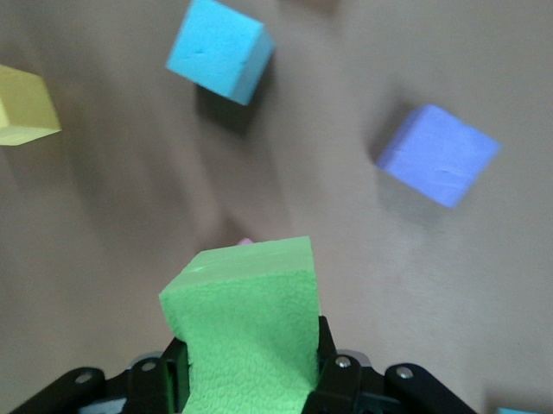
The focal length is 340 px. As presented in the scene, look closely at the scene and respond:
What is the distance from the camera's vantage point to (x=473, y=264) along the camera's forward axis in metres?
0.316

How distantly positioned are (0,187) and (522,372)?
1.937 feet

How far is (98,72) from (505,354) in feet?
1.634

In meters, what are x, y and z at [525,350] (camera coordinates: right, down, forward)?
(0.240, 0.138, 0.321)

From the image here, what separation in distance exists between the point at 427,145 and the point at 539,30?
14.9 centimetres

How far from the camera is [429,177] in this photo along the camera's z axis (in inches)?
10.04

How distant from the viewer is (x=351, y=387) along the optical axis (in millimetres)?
98

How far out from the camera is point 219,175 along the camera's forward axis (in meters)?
0.339

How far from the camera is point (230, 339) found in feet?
0.425

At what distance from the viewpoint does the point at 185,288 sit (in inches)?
5.12

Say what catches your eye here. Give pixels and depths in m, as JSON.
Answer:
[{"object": "green block", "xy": [246, 320], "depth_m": 0.129}]

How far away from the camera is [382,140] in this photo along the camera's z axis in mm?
310

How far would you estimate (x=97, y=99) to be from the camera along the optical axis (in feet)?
1.133

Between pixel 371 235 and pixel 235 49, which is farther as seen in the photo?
pixel 371 235

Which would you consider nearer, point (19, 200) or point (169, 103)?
point (169, 103)

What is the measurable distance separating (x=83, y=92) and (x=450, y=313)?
1.432 ft

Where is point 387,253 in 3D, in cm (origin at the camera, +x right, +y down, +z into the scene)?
(10.7, 4.4, 32.6)
